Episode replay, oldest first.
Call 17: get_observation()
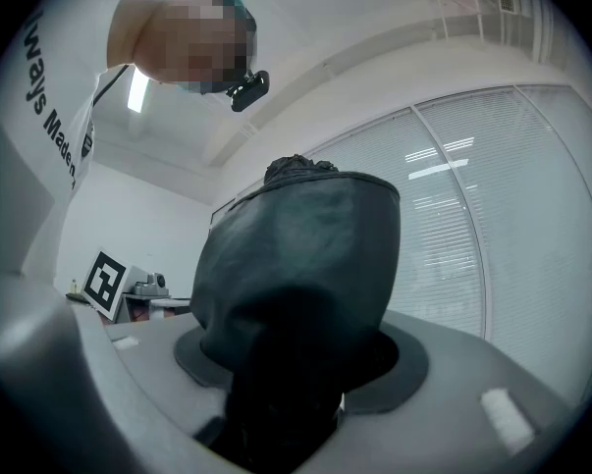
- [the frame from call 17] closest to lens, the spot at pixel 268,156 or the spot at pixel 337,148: the spot at pixel 337,148
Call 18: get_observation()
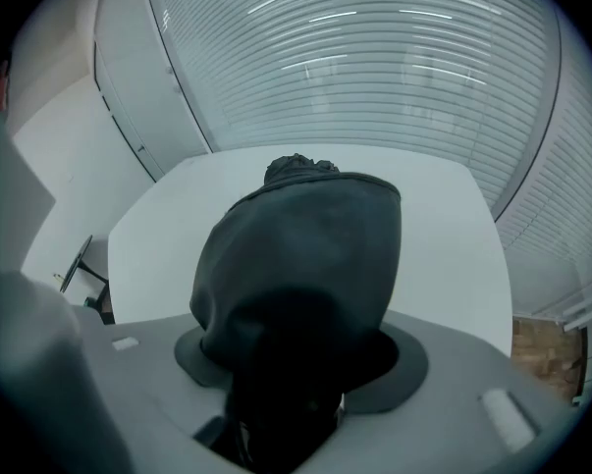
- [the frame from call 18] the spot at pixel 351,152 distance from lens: 1 foot
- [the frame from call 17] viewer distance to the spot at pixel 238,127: 7 feet
